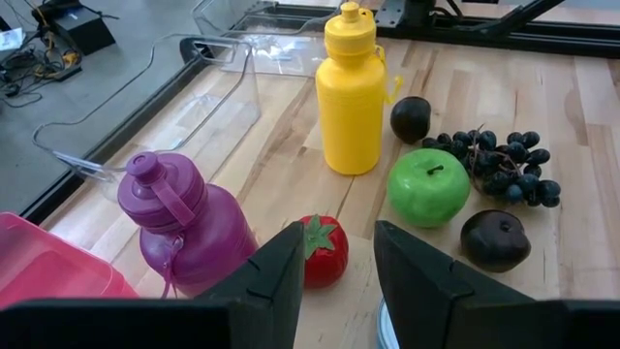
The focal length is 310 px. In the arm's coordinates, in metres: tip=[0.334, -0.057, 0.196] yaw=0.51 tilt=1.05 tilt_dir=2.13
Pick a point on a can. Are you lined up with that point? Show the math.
Can: pixel (386, 334)
Going straight down, the gripper lands: below the image
Offset right in the image ~ 0.034 m
Offset up in the image ~ 0.012 m
Image right, in the arm's axes = (cos(yaw), sin(yaw)) = (cos(0.51), sin(0.51)) = (0.873, 0.488)
Image up, in the arm's axes = (-sin(yaw), cos(yaw)) = (-0.488, 0.873)
Move = offset right * image right + offset up * image up = 0.034 * (0.873, 0.488) + 0.012 * (-0.488, 0.873) = (0.024, 0.027) m
Target = tip + move = (0.334, -0.057) + (0.024, 0.027) = (0.358, -0.030) m
Length of the move = sqrt(0.024**2 + 0.027**2) = 0.036 m
Lined up (within 0.02 m)? 0.036 >= 0.02, so no
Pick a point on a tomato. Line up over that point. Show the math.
Tomato: pixel (325, 237)
Going straight down, the gripper lands: below the image
Offset right in the image ~ -0.012 m
Offset up in the image ~ 0.085 m
Image right, in the arm's axes = (cos(yaw), sin(yaw)) = (cos(0.51), sin(0.51)) = (0.873, 0.488)
Image up, in the arm's axes = (-sin(yaw), cos(yaw)) = (-0.488, 0.873)
Move = offset right * image right + offset up * image up = -0.012 * (0.873, 0.488) + 0.085 * (-0.488, 0.873) = (-0.052, 0.068) m
Target = tip + move = (0.334, -0.057) + (-0.052, 0.068) = (0.282, 0.011) m
Length of the move = sqrt((-0.052)**2 + 0.068**2) = 0.086 m
Lined up before moving (within 0.02 m)? 0.086 >= 0.02, so no
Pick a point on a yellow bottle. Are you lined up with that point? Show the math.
Yellow bottle: pixel (352, 95)
Going straight down, the gripper lands: below the image
Offset right in the image ~ 0.021 m
Offset up in the image ~ 0.203 m
Image right, in the arm's axes = (cos(yaw), sin(yaw)) = (cos(0.51), sin(0.51)) = (0.873, 0.488)
Image up, in the arm's axes = (-sin(yaw), cos(yaw)) = (-0.488, 0.873)
Move = offset right * image right + offset up * image up = 0.021 * (0.873, 0.488) + 0.203 * (-0.488, 0.873) = (-0.081, 0.187) m
Target = tip + move = (0.334, -0.057) + (-0.081, 0.187) = (0.253, 0.130) m
Length of the move = sqrt((-0.081)**2 + 0.187**2) = 0.204 m
Lined up (within 0.02 m)? 0.204 >= 0.02, so no
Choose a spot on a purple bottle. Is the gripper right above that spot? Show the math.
Purple bottle: pixel (197, 237)
Going straight down, the gripper lands: below the image
Offset right in the image ~ -0.089 m
Offset up in the image ~ 0.042 m
Image right, in the arm's axes = (cos(yaw), sin(yaw)) = (cos(0.51), sin(0.51)) = (0.873, 0.488)
Image up, in the arm's axes = (-sin(yaw), cos(yaw)) = (-0.488, 0.873)
Move = offset right * image right + offset up * image up = -0.089 * (0.873, 0.488) + 0.042 * (-0.488, 0.873) = (-0.098, -0.007) m
Target = tip + move = (0.334, -0.057) + (-0.098, -0.007) = (0.236, -0.064) m
Length of the move = sqrt((-0.098)**2 + (-0.007)**2) = 0.098 m
Lined up (within 0.02 m)? 0.098 >= 0.02, so no
